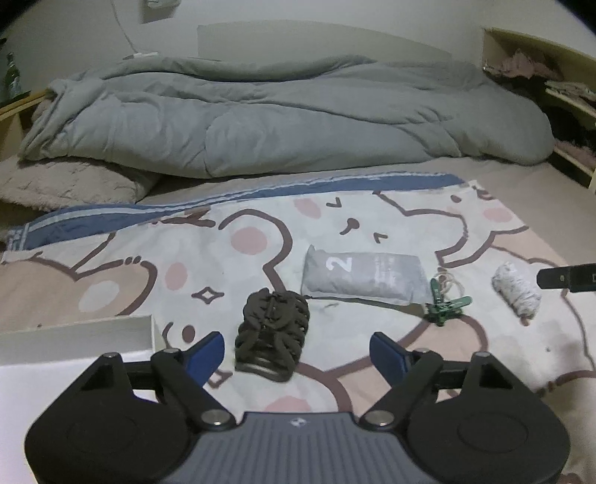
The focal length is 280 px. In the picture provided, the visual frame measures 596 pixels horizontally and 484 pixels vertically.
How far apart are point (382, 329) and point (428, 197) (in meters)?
0.305

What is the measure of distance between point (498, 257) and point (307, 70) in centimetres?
78.1

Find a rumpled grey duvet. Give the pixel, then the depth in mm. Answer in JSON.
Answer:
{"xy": [279, 112], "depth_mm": 543}

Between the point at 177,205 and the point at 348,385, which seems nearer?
the point at 348,385

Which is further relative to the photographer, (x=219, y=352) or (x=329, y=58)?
(x=329, y=58)

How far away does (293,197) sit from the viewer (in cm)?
40.1

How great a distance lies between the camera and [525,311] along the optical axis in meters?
0.262

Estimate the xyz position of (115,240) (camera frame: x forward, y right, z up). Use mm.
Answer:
(355, -276, 48)

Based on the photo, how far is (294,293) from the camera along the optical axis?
262 millimetres

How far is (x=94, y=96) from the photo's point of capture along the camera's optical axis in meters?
0.360

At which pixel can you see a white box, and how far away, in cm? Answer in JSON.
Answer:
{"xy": [75, 335], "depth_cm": 20.6}

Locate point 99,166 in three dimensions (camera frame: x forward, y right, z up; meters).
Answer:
(0.409, -0.386, 0.205)

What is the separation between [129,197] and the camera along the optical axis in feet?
1.488

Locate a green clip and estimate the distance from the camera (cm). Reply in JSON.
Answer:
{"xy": [445, 303], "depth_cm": 27.1}

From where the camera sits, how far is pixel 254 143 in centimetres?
51.3

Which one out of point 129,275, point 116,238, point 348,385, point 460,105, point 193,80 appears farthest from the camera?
point 460,105

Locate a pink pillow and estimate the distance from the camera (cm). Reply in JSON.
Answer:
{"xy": [71, 182], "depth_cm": 35.7}

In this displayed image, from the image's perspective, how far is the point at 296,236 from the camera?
0.363m

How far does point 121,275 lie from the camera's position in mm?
314

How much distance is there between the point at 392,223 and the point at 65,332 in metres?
0.444

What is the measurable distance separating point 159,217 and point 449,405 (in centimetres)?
42.6

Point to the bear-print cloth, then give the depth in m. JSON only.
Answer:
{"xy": [373, 220], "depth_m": 0.398}
